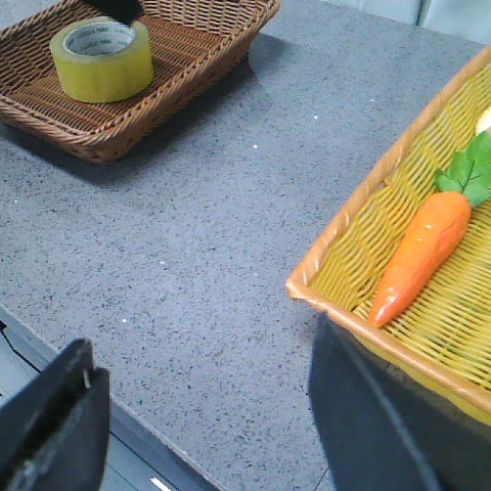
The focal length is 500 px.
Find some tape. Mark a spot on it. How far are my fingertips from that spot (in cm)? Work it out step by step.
Where the fingertips would meet: at (208, 371), depth: about 11.7 cm
Tape: at (101, 58), depth: about 53.2 cm
Forward = object depth - fingertip depth = 53.2 - 11.7 = 41.5 cm
Right of the fingertips: about -10.1 cm
Down from the fingertips: about -21.6 cm
Distance = sqrt(forward^2 + right^2 + down^2) = sqrt(41.5^2 + (-10.1)^2 + (-21.6)^2) = 47.9 cm
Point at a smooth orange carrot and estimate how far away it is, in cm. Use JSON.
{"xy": [423, 250], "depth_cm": 37.9}
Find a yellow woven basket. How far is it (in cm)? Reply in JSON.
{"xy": [353, 256], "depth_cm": 37.0}
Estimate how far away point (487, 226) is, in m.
0.429
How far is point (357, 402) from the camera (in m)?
0.085
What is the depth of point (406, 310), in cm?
37.5
